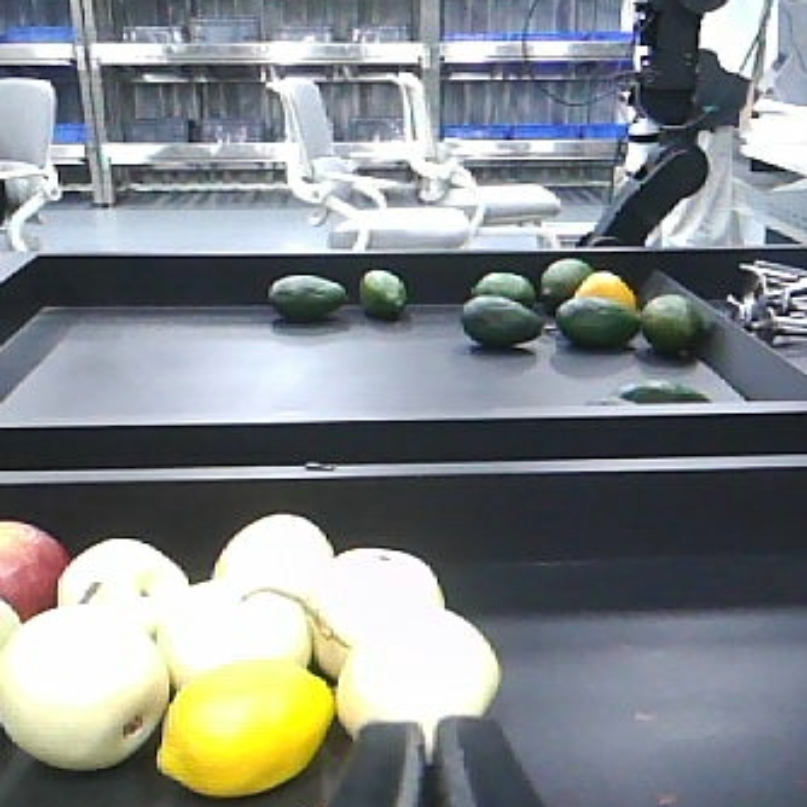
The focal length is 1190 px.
1. Assess: is the lemon too wide for a finger spread of 30 mm? Return a boolean.
true
2. To be horizontally centred in the wrist-camera photo, does the lemon need to move right or left?
right
